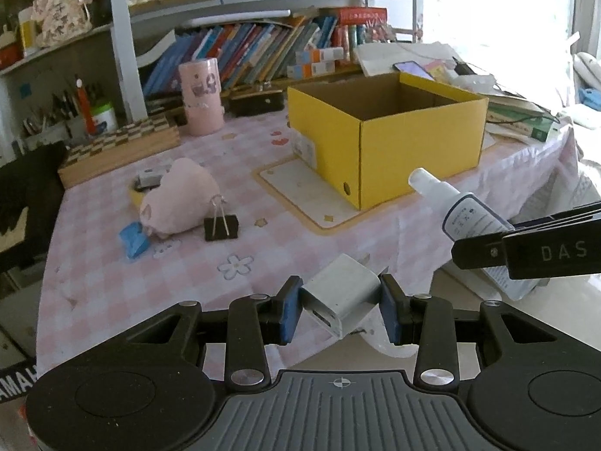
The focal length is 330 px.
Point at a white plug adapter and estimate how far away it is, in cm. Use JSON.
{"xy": [339, 293], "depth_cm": 13.5}
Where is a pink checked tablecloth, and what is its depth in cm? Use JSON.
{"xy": [177, 273], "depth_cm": 32.5}
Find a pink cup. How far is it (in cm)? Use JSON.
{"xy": [199, 96], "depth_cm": 62.7}
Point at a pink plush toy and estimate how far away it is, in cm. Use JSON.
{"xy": [177, 197], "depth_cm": 35.7}
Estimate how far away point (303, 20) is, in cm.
89.4
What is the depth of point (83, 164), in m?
0.507
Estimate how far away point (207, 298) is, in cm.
29.9
